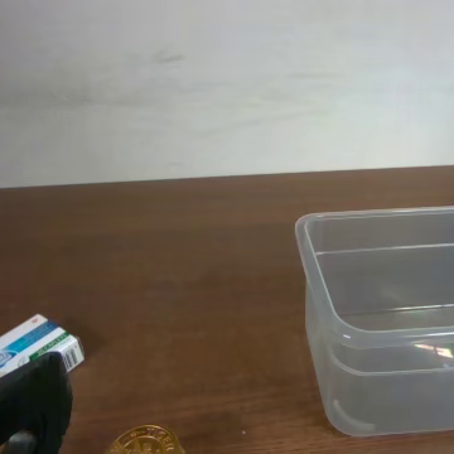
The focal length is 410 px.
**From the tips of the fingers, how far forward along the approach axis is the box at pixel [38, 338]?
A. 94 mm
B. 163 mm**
B. 163 mm

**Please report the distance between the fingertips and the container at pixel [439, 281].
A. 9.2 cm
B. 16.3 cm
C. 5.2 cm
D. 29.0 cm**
D. 29.0 cm

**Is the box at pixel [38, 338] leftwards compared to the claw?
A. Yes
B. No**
A. Yes

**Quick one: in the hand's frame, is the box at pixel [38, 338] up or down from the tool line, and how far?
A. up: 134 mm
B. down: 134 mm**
B. down: 134 mm

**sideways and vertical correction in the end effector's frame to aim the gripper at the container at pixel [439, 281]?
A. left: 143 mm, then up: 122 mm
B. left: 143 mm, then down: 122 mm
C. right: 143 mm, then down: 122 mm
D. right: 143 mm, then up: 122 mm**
C. right: 143 mm, then down: 122 mm

